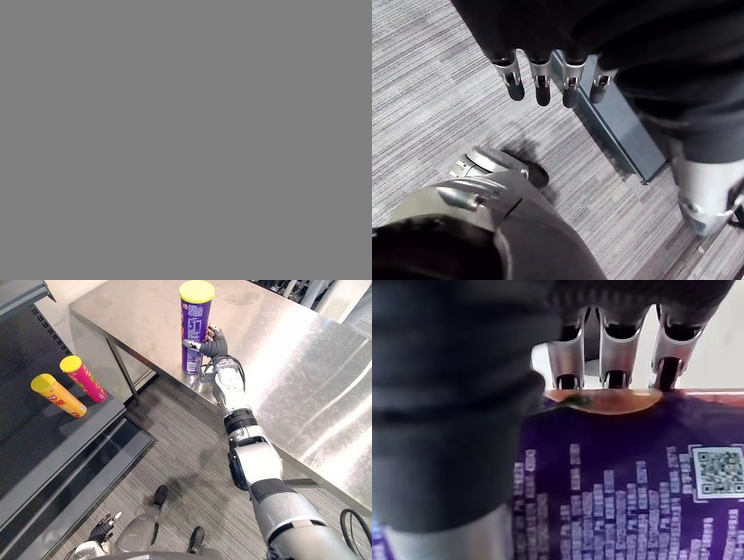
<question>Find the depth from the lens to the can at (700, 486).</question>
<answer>About 8.6 centimetres</answer>
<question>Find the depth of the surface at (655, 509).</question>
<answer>About 8.4 centimetres</answer>
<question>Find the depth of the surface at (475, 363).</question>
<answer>About 4.8 centimetres</answer>
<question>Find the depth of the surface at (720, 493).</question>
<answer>About 8.5 centimetres</answer>
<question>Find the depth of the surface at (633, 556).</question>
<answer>About 8.5 centimetres</answer>
